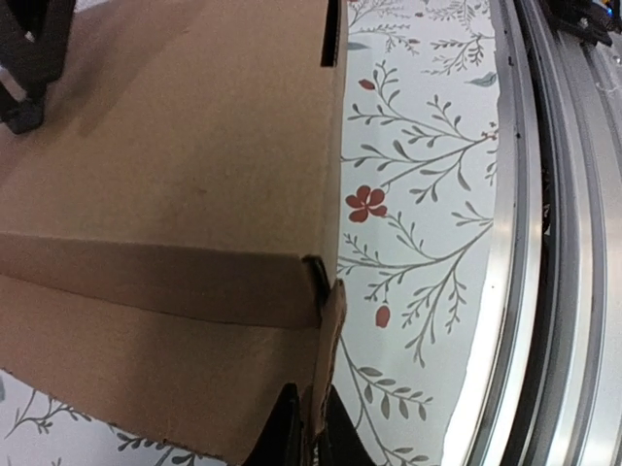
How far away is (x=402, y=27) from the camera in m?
0.203

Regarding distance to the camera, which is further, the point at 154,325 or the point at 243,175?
the point at 154,325

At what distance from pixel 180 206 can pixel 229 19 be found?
3.38 inches

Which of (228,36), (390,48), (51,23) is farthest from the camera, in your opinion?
(390,48)

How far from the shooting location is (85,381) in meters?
0.115

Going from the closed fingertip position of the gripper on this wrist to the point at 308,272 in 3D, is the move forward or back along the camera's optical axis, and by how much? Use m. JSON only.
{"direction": "back", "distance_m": 0.018}

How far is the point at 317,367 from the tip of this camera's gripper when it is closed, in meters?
0.015

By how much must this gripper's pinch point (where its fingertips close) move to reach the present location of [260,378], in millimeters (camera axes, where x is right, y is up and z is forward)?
(-17, -2, 18)

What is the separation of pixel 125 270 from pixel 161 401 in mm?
59

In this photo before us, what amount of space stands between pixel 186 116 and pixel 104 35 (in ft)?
0.357

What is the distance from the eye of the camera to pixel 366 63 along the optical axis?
0.608 feet

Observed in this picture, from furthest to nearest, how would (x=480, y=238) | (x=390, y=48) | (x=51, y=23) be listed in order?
(x=390, y=48) > (x=480, y=238) > (x=51, y=23)

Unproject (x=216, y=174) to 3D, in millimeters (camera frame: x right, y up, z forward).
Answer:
(-23, 13, 79)

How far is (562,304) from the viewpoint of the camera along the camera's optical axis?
118 millimetres

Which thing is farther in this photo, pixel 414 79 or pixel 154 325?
pixel 414 79

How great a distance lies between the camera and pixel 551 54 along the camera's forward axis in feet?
0.598

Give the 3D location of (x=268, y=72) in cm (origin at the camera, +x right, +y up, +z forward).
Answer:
(-1.2, 4.7, 9.3)

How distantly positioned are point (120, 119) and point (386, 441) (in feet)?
0.475

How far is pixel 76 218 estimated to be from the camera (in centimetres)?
7.9

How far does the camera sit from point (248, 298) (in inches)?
3.71

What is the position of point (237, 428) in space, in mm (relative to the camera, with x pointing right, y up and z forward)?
(-26, -74, 105)

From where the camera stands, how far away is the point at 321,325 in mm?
109

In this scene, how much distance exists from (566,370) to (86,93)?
0.753ft

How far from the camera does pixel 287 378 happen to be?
0.109 metres

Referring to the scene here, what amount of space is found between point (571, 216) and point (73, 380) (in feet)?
0.828

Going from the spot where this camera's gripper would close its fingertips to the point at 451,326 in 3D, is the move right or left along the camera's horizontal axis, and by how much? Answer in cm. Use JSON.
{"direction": "right", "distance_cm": 5.4}

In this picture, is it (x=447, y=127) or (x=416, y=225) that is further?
(x=447, y=127)
